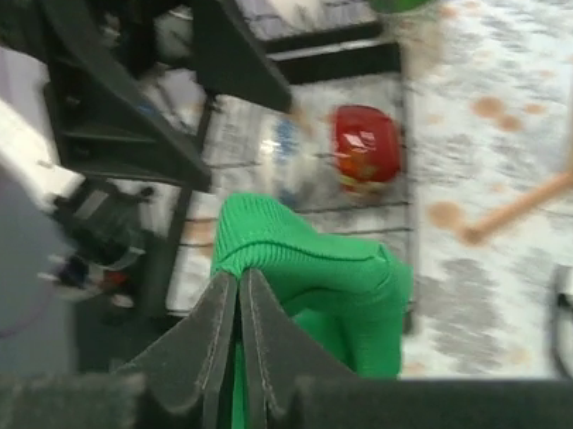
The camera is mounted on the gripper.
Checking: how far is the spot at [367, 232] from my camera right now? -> Roughly 63.4 centimeters from the viewpoint.
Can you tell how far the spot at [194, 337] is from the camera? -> It's about 9.6 centimeters away.
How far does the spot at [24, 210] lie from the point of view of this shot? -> Maybe 83.8 centimeters.
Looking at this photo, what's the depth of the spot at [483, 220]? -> 60.9 centimeters or so.
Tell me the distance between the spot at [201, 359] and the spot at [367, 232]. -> Looks like 55.5 centimeters.
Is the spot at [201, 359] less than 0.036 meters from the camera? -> no
